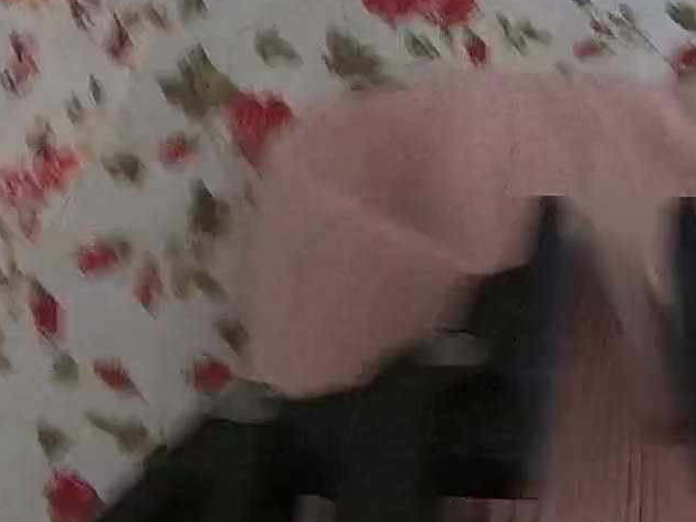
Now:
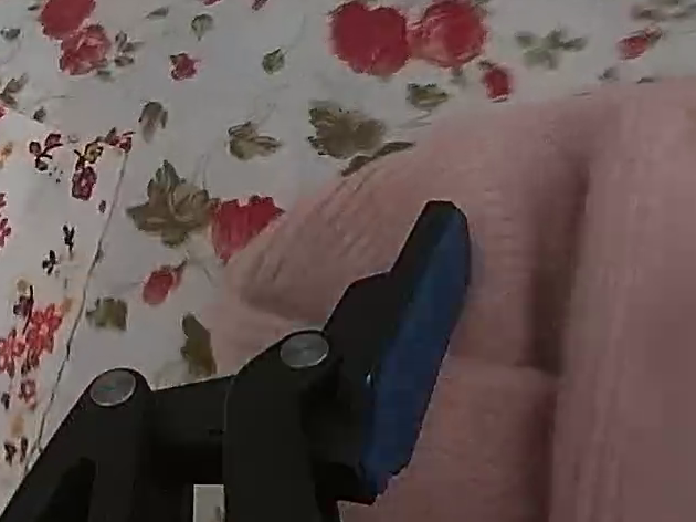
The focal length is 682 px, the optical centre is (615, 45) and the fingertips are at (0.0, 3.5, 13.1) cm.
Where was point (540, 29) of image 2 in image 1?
[517, 17]
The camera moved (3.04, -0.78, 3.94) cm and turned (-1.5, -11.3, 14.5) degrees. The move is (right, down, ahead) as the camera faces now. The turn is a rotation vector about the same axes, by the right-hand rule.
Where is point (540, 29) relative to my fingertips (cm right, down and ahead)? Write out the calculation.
Match in image 1: (517, 17)
Lens distortion: small
Without the rotation = (517, 17) rotated by (1.5, 11.3, -14.5) degrees = (645, 8)
Disparity in x = 645 - 540 = 105 px
Pixels from centre = 645 - 615 = 30 px
Depth = (focal length × move right - pixels from centre × move ahead) / disparity = (682 × 3.04 - 30 × 3.94) / 105 = (2073.28 - 118.2) / 105 = 1955.08 / 105 = 18.6 cm
Right of the camera = (x - centre x) × depth / focal length = (540 - 615) × 18.6 / 682 = -2.0 cm
Down from the camera = (y - centre y) × depth / focal length = (29 - 45) × 18.6 / 682 = -0.4 cm
Offset = (right, down, depth) - fingertips = (-2.0, -0.4, 18.6) - (0.0, 3.5, 13.1) = (-2.0, -3.9, 5.5) cm
Would the fingertips close on that exact spot? no
